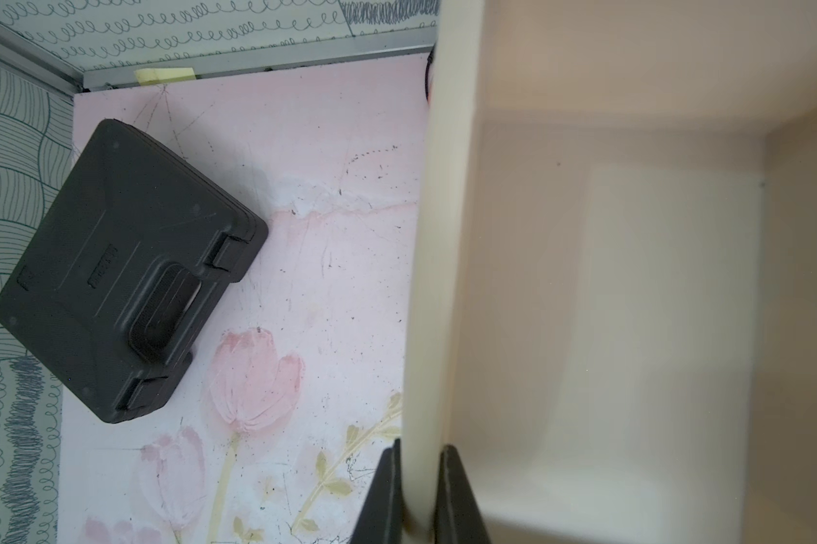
the black case seen at (143, 243) depth along approach from the jaw tips:
23.2 cm
the black case seen at (143, 243) L-R distance from jaws:
left by 26.1 cm
